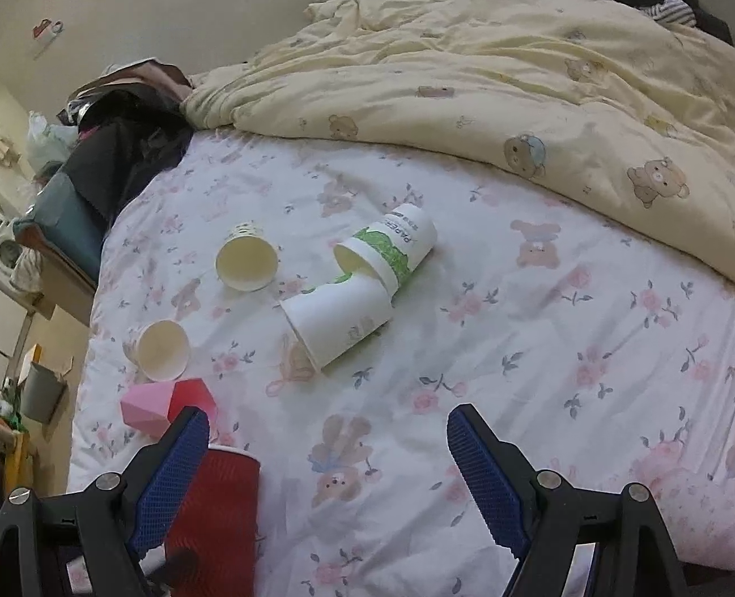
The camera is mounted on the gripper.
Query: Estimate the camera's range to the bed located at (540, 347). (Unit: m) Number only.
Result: 0.252
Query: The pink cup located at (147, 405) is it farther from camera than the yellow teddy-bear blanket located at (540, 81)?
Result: no
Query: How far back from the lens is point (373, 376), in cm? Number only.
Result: 29.0
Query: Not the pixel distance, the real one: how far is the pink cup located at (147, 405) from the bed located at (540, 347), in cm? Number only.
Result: 34.9
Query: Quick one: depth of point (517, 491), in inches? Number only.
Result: 2.7
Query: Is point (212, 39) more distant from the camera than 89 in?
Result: no
